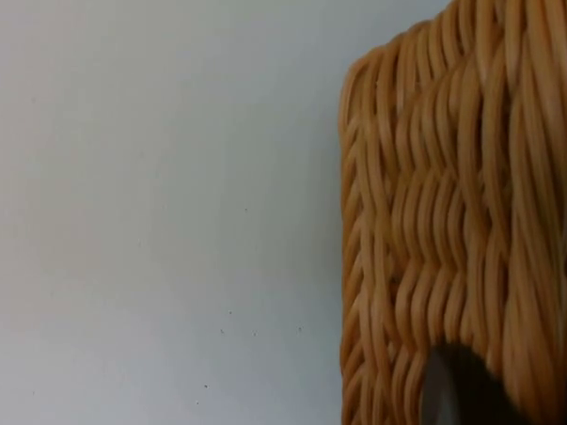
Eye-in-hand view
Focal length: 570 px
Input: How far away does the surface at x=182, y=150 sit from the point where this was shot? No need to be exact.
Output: ~24 centimetres
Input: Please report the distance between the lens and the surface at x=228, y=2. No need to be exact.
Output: ~25 centimetres
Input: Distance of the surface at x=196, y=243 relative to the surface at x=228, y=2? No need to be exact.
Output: ~10 centimetres
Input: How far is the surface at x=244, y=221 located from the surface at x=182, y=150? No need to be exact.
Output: ~5 centimetres
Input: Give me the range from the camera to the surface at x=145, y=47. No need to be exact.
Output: ~23 centimetres
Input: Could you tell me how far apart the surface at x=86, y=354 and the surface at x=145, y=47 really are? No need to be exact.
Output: ~12 centimetres
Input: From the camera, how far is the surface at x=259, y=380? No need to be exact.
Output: ~29 centimetres
